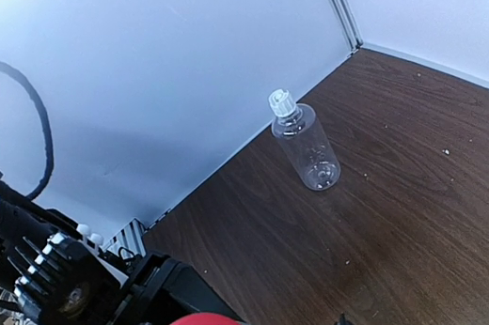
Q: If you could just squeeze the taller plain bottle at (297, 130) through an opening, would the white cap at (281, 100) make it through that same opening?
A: Yes.
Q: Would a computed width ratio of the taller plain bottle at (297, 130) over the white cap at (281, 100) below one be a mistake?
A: Yes.
